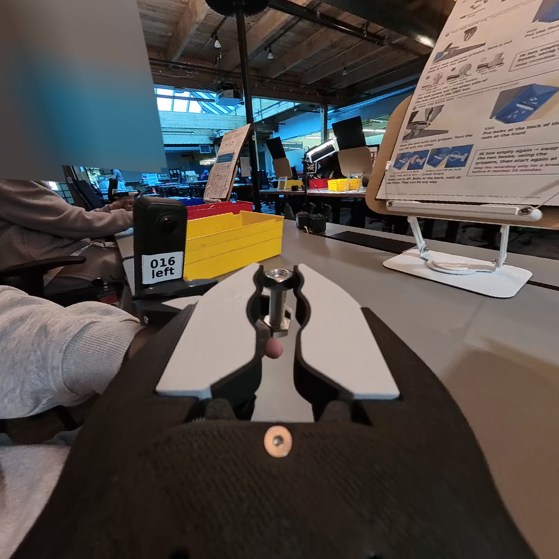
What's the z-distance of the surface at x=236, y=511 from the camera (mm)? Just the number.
41
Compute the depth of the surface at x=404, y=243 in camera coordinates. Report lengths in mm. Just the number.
678
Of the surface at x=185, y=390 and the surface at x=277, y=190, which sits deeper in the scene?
surface at x=277, y=190
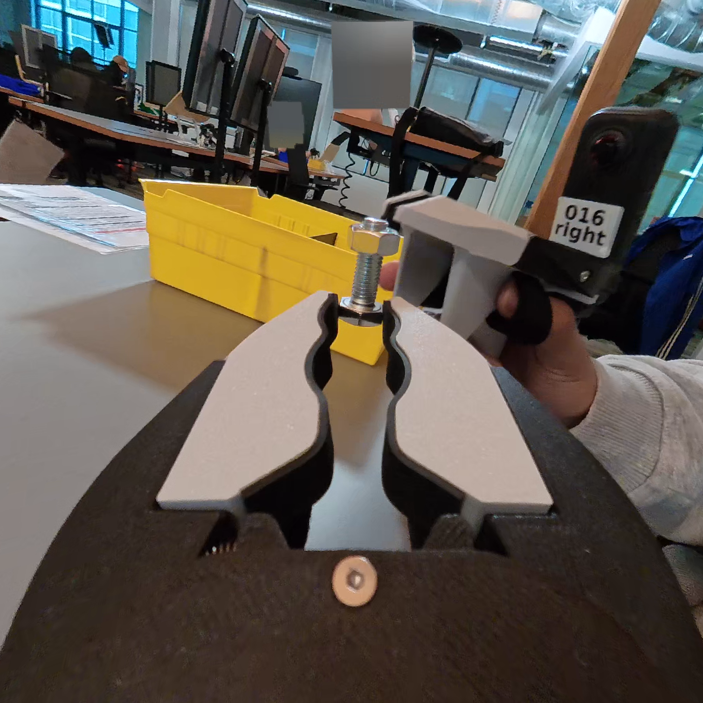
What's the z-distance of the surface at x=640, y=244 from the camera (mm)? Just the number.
1902
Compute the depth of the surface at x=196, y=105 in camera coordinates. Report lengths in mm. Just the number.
969
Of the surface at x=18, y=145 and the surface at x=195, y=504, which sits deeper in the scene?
surface at x=18, y=145
